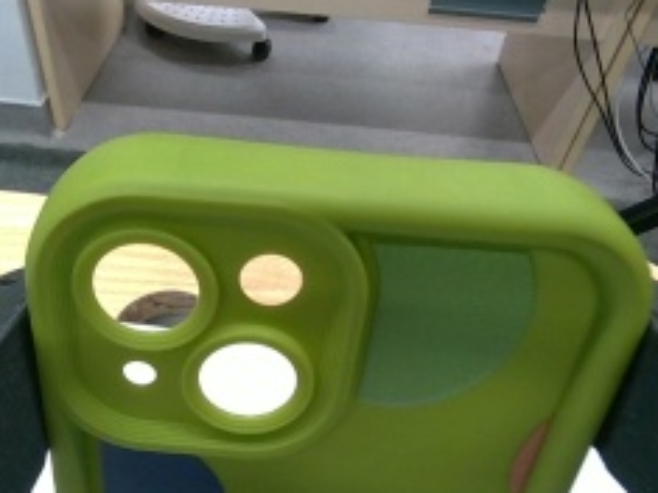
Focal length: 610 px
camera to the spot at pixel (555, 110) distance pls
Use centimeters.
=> 148.7 cm
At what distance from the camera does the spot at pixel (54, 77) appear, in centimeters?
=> 130.2 cm
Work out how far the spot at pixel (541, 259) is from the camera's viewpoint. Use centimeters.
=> 7.5 cm
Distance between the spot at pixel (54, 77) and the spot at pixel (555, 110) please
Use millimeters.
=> 1153 mm
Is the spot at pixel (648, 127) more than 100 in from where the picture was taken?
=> No
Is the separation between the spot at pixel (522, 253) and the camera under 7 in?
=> Yes
